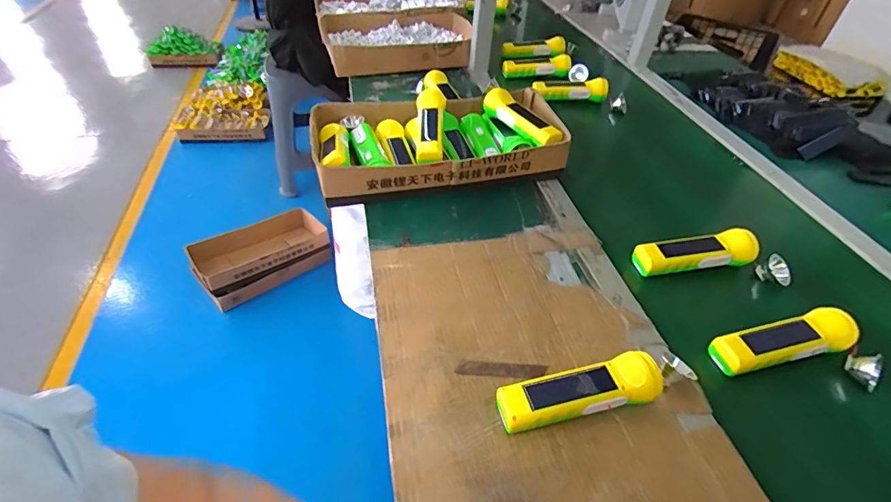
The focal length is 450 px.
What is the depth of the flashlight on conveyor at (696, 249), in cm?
63.5
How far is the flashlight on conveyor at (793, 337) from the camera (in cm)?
52.6
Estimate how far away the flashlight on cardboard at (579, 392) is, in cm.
46.1
